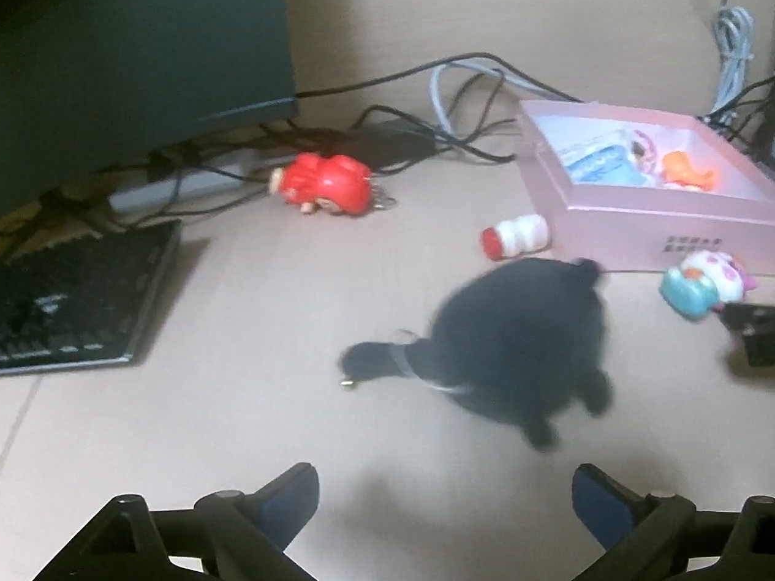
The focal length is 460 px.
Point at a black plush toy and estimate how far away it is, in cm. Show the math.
Pixel: (522, 346)
Edge pixels: (340, 371), (603, 348)
Size in pixels = sqrt((603 - 340)^2 + (371 - 348)^2) = 264 px
Actual size: about 14.5 cm
Depth = focal length * actual size / size in pixels = 460 * 14.5 / 264 = 25.3 cm
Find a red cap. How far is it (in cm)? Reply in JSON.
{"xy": [491, 244], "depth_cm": 29.6}
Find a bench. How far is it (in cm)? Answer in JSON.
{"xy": [258, 432], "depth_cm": 21.7}
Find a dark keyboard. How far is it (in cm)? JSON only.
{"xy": [56, 303], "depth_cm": 25.0}
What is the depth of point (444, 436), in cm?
21.3
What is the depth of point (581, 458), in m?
0.201
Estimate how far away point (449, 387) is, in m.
0.233
